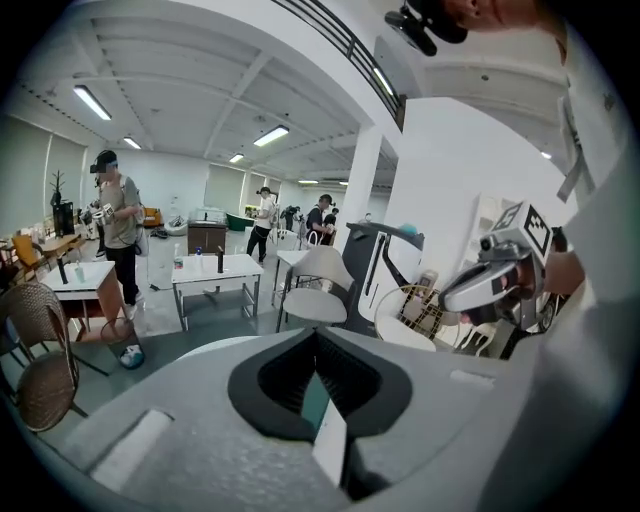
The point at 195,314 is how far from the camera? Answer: Close to 0.98 m.
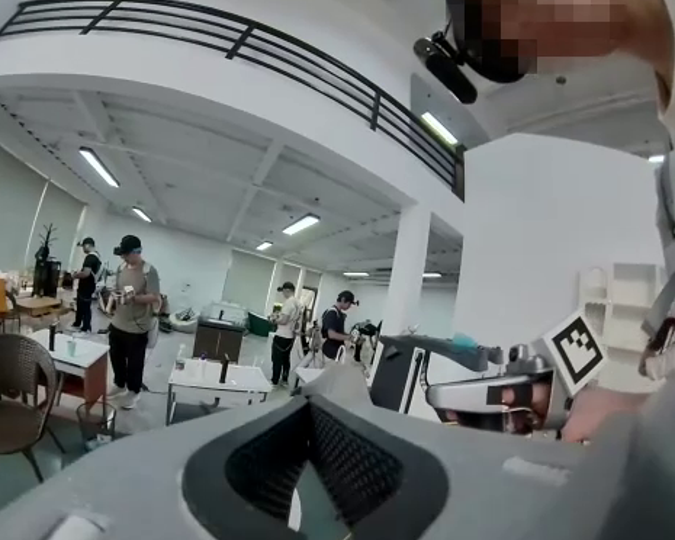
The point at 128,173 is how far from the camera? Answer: Close to 2.56 m.
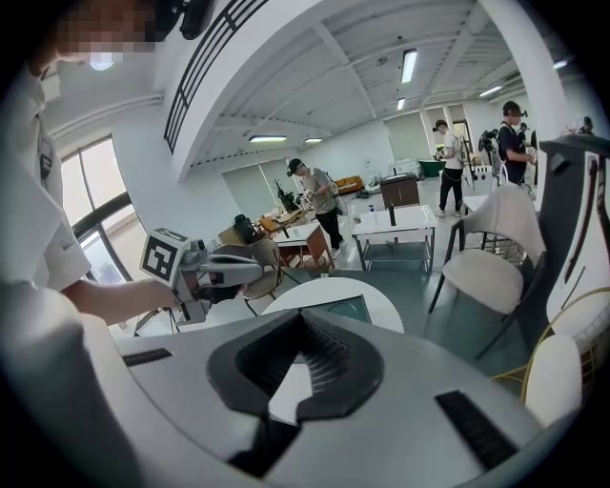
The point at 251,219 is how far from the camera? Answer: Close to 4.54 m.
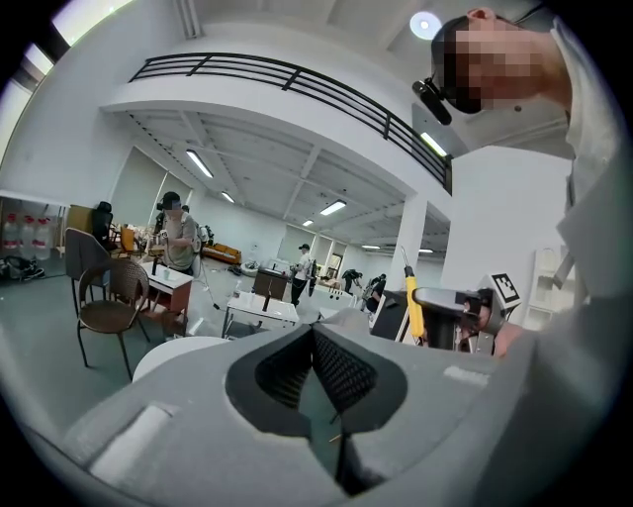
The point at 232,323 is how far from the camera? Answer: Close to 1.53 m.
